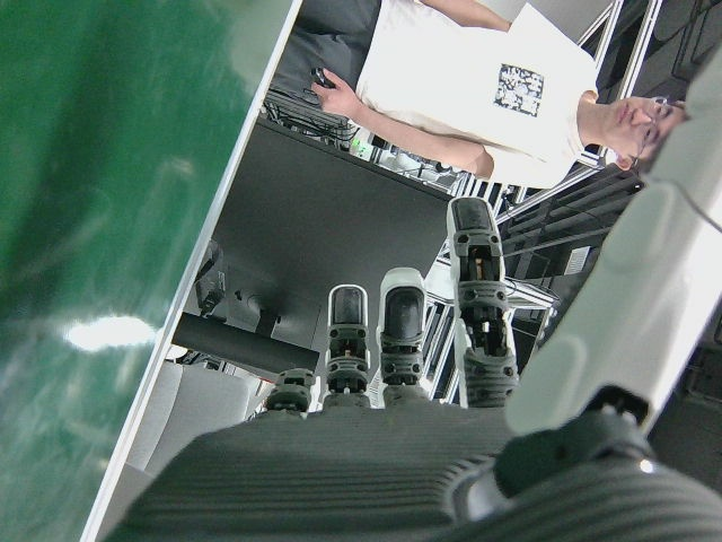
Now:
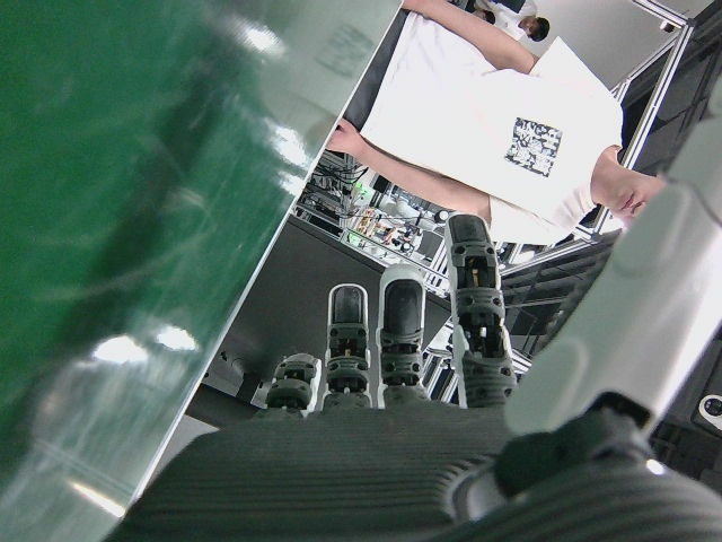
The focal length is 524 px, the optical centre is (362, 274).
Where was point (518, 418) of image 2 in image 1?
on the gripper
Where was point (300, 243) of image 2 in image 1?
[299, 156]
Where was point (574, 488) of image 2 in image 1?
on the gripper
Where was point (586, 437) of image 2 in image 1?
on the gripper
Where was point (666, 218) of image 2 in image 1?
moved
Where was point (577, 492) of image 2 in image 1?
on the gripper
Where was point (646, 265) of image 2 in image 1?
moved
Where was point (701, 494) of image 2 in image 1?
on the gripper
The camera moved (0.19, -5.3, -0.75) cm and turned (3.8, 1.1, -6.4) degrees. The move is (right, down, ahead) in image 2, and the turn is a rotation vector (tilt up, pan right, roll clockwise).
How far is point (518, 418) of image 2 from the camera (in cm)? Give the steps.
In image 1: it moves with the camera, so can't triangulate
Estimated depth ≈ 7.9 cm
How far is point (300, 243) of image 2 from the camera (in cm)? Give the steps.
In image 1: (299, 156)
Lens distortion: small
Without the rotation = (299, 156) rotated by (-3.8, -1.1, 6.4) degrees = (301, 185)
Shift in y = 185 - 243 = -58 px
Pixels from centre = 185 - 274 = -89 px
Depth = (focal length * move down - pixels from centre * move ahead) / shift = (524 * (-5.3) - (-89) * (-0.75)) / (-58) = (-2777.2 - 66.75) / (-58) = -2843.95 / (-58) = 49.0 cm
